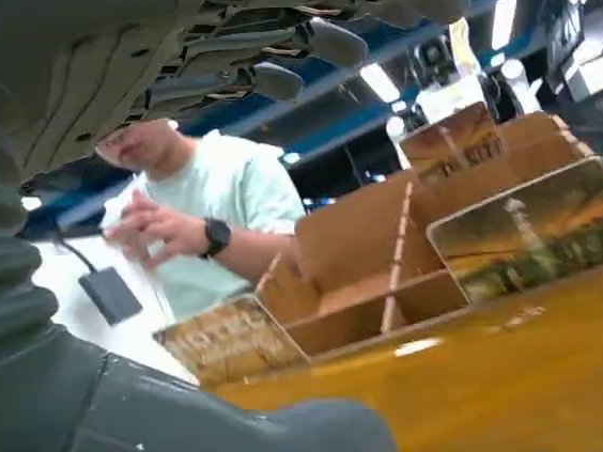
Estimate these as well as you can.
From this vantage point, how far off is the point at column 527, row 329? -> 13.9 centimeters
How far does the point at column 171, row 338 lie from the point of view of this shot? -> 19.7 centimeters
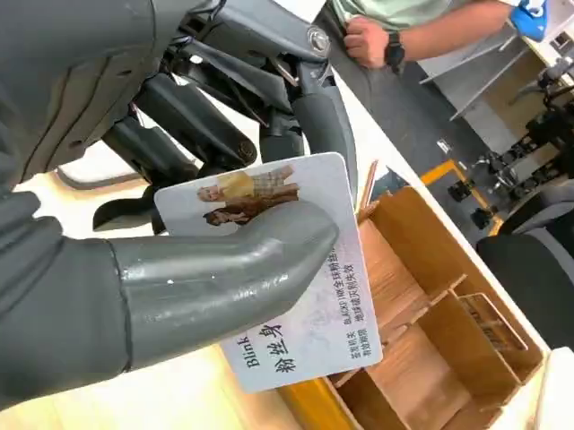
From this vantage point, how far off is the point at column 417, row 326? -> 37.0 centimeters
How far does the point at column 447, row 257 lie from the point of view of this shot? -> 35.5 centimeters
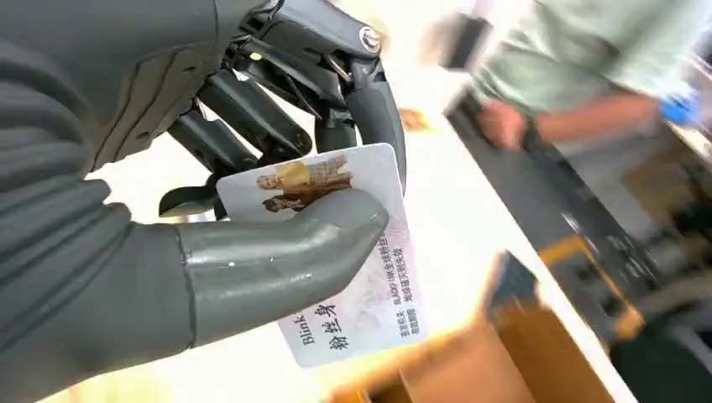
From this vantage point, how far off is the point at column 467, row 341? -> 32.8 centimeters
How far does the point at column 539, row 342 lie from the point of view of this shot? -> 31.3 centimeters
